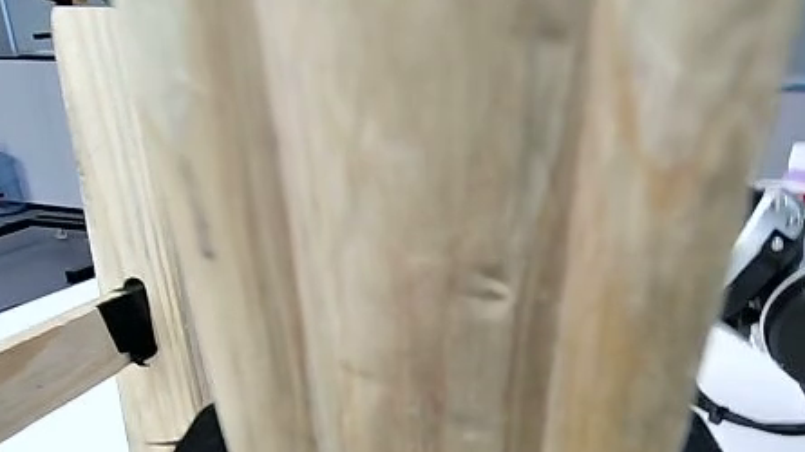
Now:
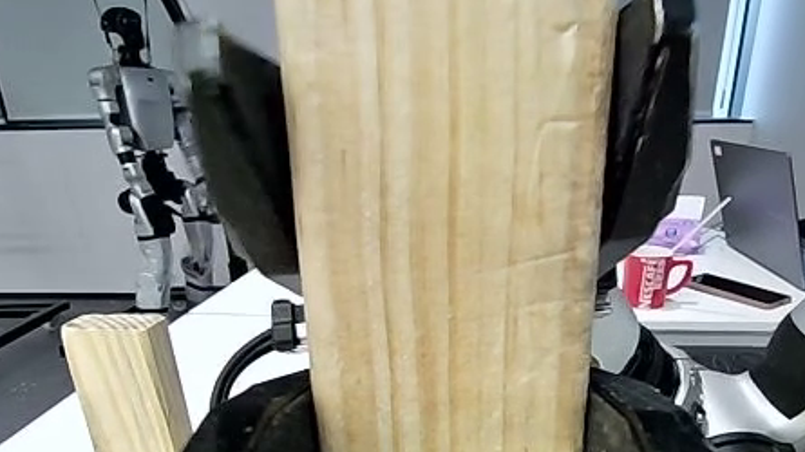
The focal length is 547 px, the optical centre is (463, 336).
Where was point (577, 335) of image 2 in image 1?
moved
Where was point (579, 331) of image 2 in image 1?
moved
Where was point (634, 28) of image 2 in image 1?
moved
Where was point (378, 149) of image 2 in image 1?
moved
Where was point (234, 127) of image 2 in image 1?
on the gripper
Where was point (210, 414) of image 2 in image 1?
on the gripper
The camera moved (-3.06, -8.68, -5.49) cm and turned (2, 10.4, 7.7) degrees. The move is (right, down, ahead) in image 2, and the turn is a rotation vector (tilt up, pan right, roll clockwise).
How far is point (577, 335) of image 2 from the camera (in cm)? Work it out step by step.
In image 1: it moved, so can't triangulate
Estimated depth ≈ 8.1 cm
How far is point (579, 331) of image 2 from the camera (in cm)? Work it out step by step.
In image 1: it moved, so can't triangulate
Estimated depth ≈ 8.1 cm
